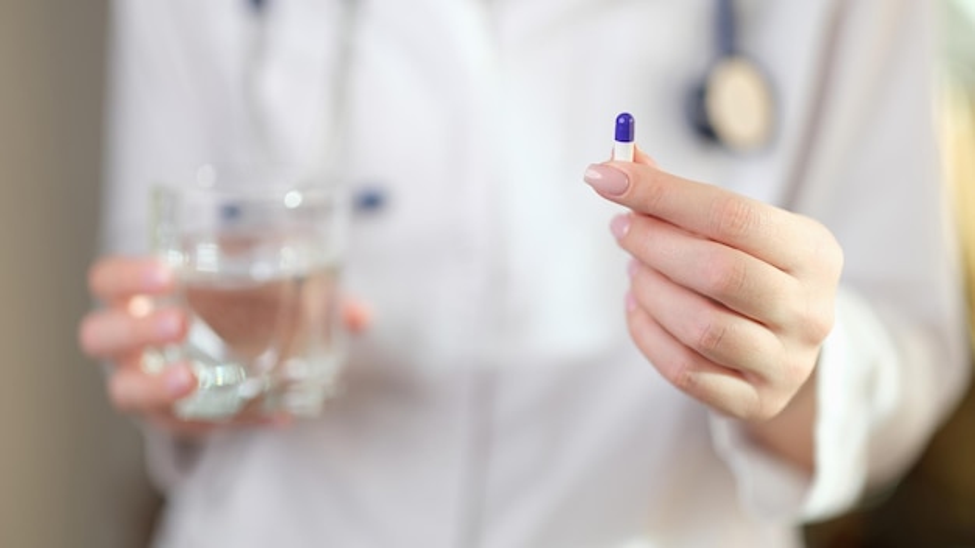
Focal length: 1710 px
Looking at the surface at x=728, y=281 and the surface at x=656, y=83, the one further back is the surface at x=656, y=83.
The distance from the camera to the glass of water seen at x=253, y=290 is 69.4 cm.
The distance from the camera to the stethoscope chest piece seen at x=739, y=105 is 71.5 cm.
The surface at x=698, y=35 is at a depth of 74.3 cm.
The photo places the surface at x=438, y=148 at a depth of 80.6 cm.
